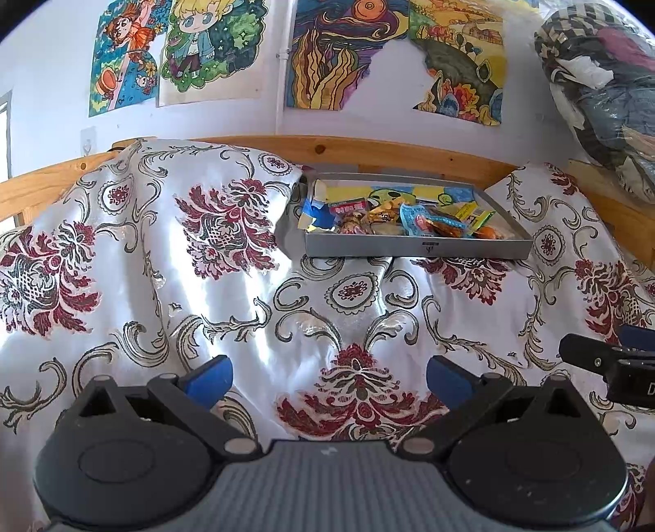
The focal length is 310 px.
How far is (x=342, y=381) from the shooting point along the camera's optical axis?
27.8cm

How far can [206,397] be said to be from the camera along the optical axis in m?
0.106

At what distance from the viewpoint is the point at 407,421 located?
0.793ft

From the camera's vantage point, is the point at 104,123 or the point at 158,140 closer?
the point at 158,140

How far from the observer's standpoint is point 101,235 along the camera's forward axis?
0.962 ft

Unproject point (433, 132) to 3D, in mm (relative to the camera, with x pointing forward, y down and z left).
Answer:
(617, -354, -241)

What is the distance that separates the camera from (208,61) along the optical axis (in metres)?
0.512

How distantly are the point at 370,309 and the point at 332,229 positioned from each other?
15.1cm

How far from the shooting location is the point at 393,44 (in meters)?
0.516

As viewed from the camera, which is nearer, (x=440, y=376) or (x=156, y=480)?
(x=156, y=480)

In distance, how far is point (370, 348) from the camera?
30.8cm

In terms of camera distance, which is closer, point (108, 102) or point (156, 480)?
point (156, 480)

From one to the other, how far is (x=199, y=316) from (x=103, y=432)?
0.719ft

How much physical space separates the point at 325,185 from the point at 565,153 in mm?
710

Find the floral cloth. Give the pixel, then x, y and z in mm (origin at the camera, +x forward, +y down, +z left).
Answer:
(245, 295), at (332, 12, 95)

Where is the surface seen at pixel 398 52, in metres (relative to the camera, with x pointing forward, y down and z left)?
(0.526, -0.522, -0.152)

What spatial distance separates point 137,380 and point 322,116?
2.008ft

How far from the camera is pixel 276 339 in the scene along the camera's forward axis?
30.7 centimetres
